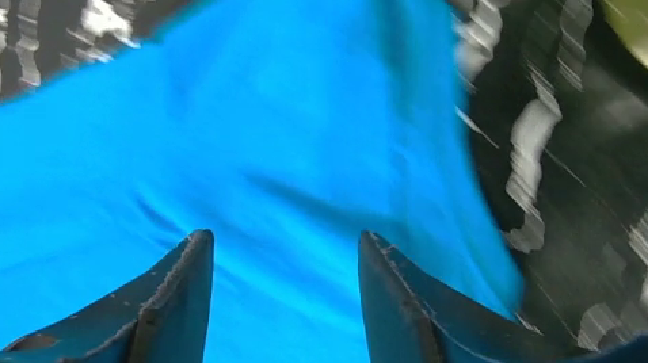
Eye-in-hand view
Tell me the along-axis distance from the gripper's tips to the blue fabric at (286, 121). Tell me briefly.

The blue fabric: 13.0 cm.

